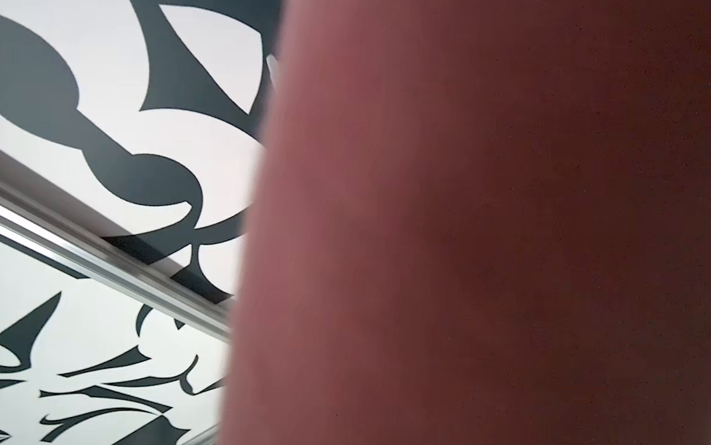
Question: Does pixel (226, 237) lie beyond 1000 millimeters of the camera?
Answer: No

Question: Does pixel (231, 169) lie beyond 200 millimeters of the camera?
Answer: Yes

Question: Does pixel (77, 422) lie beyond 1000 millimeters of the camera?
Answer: No

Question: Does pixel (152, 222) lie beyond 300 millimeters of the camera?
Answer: Yes

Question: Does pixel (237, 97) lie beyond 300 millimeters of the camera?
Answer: Yes

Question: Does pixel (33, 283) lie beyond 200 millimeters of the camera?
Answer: Yes

